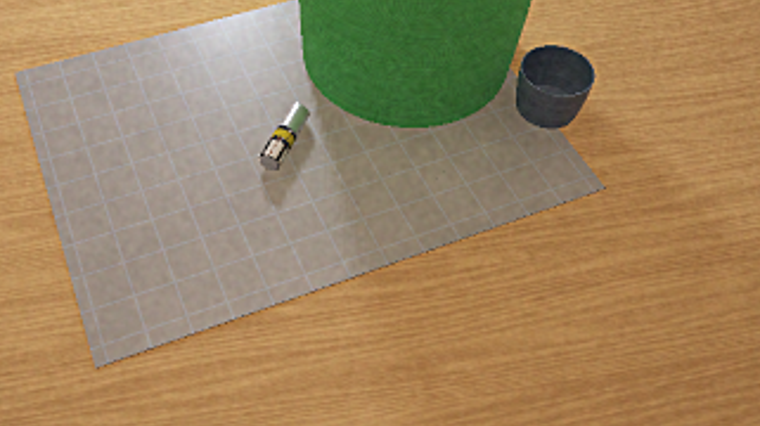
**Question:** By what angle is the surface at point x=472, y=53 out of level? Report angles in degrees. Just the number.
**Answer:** 87

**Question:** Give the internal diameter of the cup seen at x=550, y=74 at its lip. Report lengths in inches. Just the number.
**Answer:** 2.6

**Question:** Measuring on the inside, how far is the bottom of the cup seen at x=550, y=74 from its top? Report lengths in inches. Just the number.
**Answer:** 1.9

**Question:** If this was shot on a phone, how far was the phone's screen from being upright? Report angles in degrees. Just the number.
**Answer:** 54

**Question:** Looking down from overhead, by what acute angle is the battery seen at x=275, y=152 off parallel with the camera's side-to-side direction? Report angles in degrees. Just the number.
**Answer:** 70

